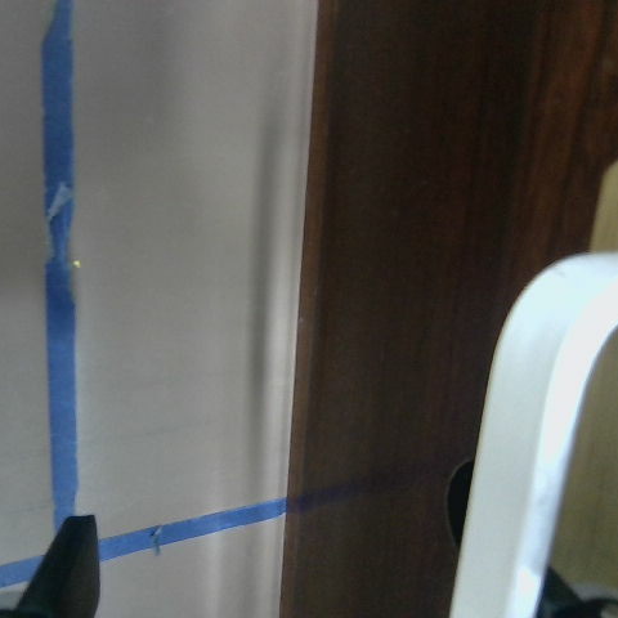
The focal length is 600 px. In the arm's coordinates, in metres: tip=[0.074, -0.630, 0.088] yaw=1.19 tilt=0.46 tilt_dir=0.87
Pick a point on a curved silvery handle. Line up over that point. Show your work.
Curved silvery handle: at (561, 322)
Where the gripper would land: (160, 399)
Gap right in the picture ≈ 0.042 m
Gap up in the picture ≈ 0.062 m
Picture right, in the arm's axes = (cos(yaw), sin(yaw)) = (cos(1.19), sin(1.19)) = (0.372, 0.928)
Picture up, in the arm's axes = (-sin(yaw), cos(yaw)) = (-0.928, 0.372)
Move = gap right * picture right + gap up * picture up = 0.042 * (0.372, 0.928) + 0.062 * (-0.928, 0.372) = (-0.042, 0.062) m
Goal = tip + move = (0.074, -0.630) + (-0.042, 0.062) = (0.032, -0.568) m
Length of the move = sqrt((-0.042)^2 + 0.062^2) = 0.075 m
Lined up before moving (within 0.02 m)? 0.075 >= 0.02, so no
